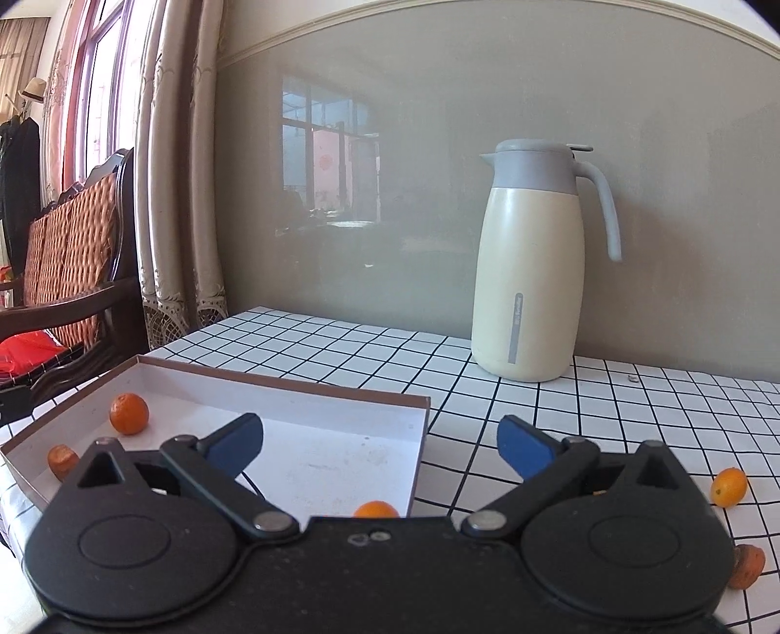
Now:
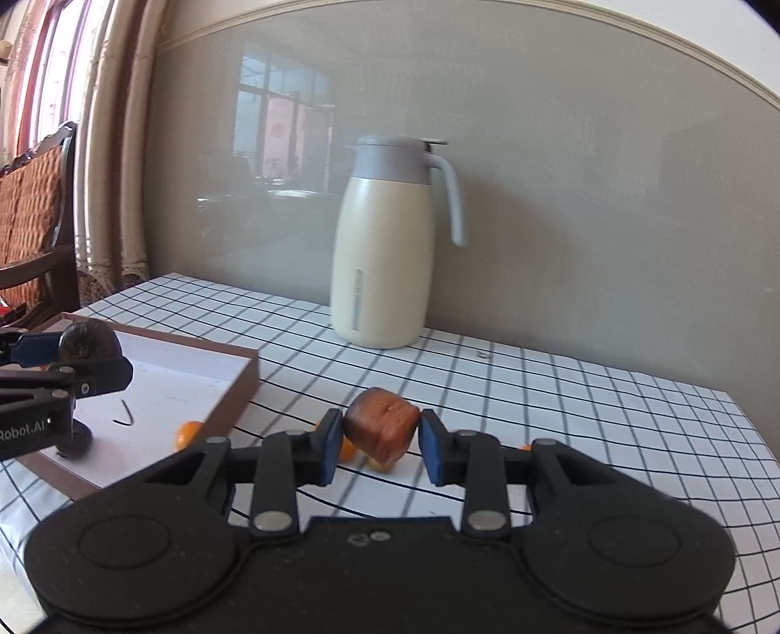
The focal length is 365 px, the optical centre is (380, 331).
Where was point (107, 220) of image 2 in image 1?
[177, 249]
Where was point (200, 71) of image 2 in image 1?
[273, 84]
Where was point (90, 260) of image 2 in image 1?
[160, 294]
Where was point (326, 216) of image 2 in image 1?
[447, 236]
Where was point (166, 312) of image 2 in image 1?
[266, 352]
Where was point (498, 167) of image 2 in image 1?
[627, 175]
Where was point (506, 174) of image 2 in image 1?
[636, 183]
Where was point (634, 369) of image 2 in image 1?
[755, 377]
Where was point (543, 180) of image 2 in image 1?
[670, 188]
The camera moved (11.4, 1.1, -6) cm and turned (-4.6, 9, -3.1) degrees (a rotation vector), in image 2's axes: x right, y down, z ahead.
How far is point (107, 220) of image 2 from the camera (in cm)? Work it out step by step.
Match in image 1: (177, 249)
Lens distortion: too large to triangulate
Depth ≈ 59.7 cm
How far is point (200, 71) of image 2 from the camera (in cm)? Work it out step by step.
Match in image 1: (273, 84)
Lens distortion: too large to triangulate
Depth ≈ 54.0 cm
